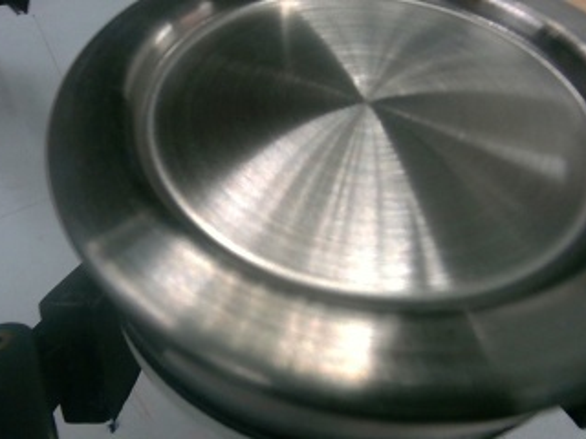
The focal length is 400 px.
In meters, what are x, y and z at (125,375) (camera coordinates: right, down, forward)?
(-0.034, 0.032, 0.080)

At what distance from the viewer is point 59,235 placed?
203 mm

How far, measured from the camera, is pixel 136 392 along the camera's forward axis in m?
0.16

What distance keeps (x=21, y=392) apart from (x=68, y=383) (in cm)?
1.7

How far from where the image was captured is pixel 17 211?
211 mm

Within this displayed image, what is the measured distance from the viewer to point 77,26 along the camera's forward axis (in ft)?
1.06

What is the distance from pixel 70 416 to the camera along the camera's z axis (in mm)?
74

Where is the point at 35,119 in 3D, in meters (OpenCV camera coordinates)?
(-0.168, -0.065, 0.254)

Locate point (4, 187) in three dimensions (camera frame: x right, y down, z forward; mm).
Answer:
(-163, -18, 220)

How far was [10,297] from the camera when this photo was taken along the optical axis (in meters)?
0.18

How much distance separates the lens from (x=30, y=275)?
0.619 feet

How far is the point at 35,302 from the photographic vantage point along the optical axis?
180 millimetres

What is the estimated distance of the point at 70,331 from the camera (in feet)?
0.23
